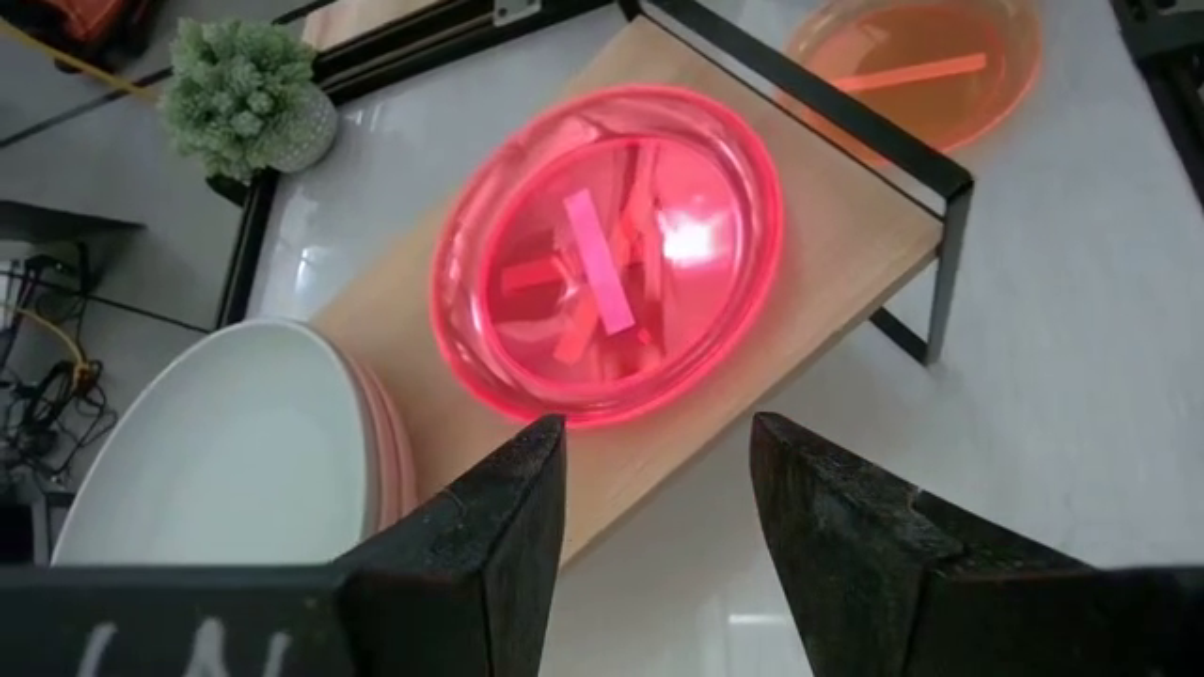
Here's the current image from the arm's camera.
1. How broad is the pink plate at (608, 254)? Tell me briefly.
The pink plate at (608, 254): about 15.6 centimeters.
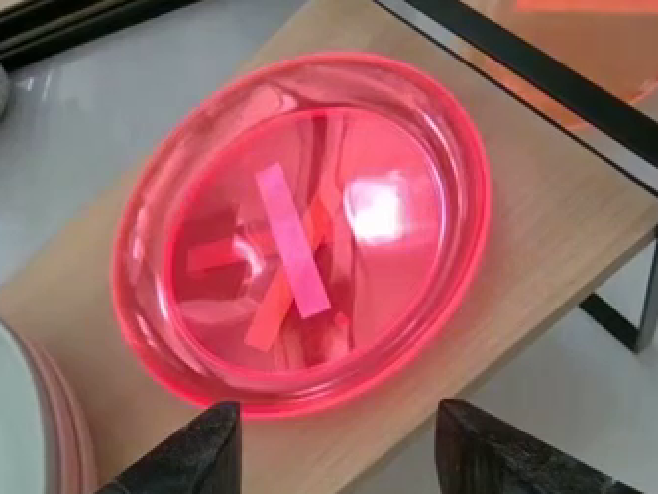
2. How broad is the hot-pink divided plate at (308, 219)? Tell me briefly.
The hot-pink divided plate at (308, 219): about 15.5 centimeters.
